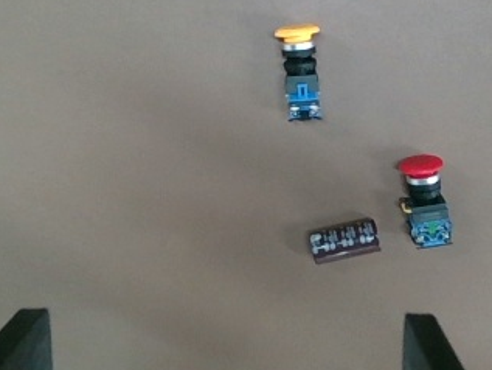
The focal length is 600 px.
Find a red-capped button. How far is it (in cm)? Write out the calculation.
Position in the image: (426, 165)
Edges: (399, 167), (441, 167)
Span in the image = 441 - 399 = 42 px
Actual span: about 3.6 cm
Depth = focal length * actual span / span in the image = 600 * 3.6 / 42 = 51.4 cm
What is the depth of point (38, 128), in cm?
56.2
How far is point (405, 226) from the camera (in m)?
0.56
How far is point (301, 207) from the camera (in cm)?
56.2
